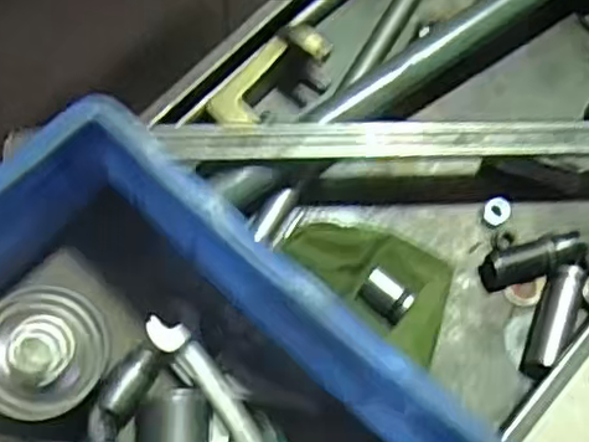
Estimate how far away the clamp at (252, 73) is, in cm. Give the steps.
Endpoints: (218, 124), (316, 30)
Actual span ≈ 10.7 cm
Span in the image = √((316 - 218)² + (124 - 30)²) = 136 px
Focal length ≈ 790 px
Distance from the camera = focal length × actual span / span in the image = 790 × 10.7 / 136 = 62.2 cm
